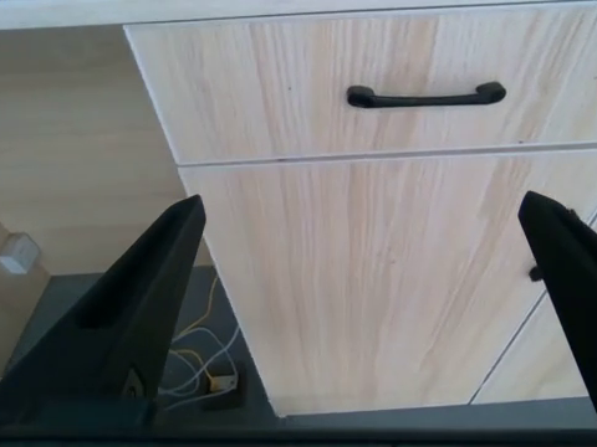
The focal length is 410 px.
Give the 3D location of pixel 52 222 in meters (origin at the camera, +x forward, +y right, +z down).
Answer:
(1.188, -0.674, -0.002)

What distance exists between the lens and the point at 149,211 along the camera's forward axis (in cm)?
114.6

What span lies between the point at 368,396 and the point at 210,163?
72.1cm

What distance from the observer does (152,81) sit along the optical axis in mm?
336

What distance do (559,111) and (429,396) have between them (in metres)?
0.769

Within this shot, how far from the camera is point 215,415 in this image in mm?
1059

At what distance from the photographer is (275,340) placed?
696 mm

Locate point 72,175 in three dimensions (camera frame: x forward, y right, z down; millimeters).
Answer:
(1056, -552, -118)

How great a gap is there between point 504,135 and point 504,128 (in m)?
0.011

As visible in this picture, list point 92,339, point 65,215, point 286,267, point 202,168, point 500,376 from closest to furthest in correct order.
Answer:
point 92,339, point 202,168, point 286,267, point 500,376, point 65,215

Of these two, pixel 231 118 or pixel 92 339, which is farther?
pixel 231 118

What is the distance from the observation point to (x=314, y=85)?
0.341 meters

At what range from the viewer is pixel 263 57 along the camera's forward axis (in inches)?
12.60

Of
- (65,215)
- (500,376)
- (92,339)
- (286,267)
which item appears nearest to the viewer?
(92,339)

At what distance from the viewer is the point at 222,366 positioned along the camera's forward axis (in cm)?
112.2

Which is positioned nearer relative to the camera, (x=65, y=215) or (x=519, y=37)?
(x=519, y=37)

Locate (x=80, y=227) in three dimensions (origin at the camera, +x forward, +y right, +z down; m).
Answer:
(1.204, -0.609, 0.012)

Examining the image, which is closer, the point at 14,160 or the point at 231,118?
the point at 231,118

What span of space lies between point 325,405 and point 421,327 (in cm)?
38.2

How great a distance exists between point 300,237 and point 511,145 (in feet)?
0.855

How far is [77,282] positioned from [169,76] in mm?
1205

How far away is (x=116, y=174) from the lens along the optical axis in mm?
1049

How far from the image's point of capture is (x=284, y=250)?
20.71 inches
